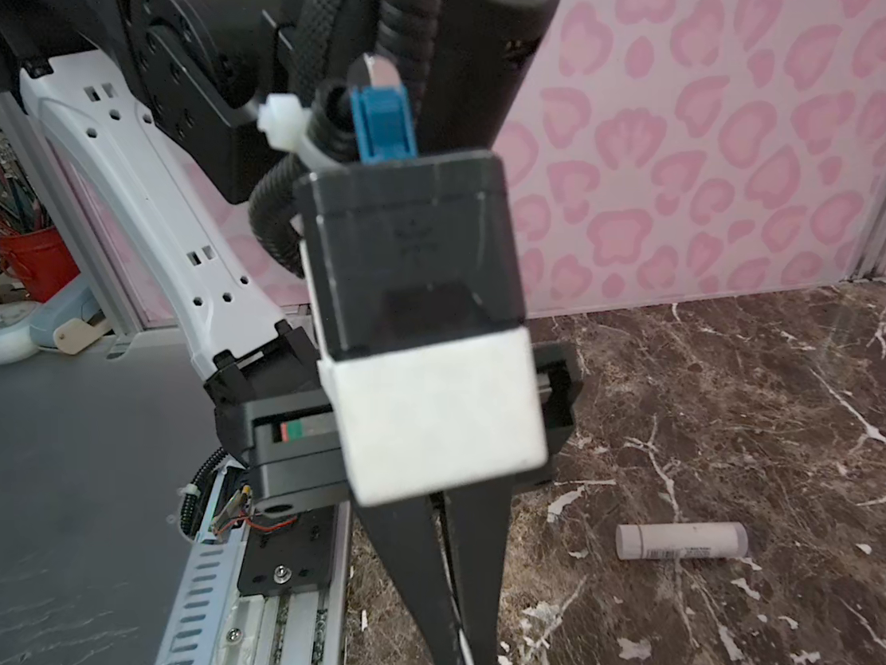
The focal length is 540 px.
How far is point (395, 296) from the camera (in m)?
0.075
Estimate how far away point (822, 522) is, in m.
0.450
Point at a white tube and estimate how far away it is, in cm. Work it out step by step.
Position in the image: (682, 541)
Edge pixels: (616, 541), (748, 541)
Apparent span = 748 - 616 = 132 px
True span ≈ 10.2 cm
Depth = focal length × true span / apparent span = 540 × 10.2 / 132 = 41.7 cm
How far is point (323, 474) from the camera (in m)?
0.143
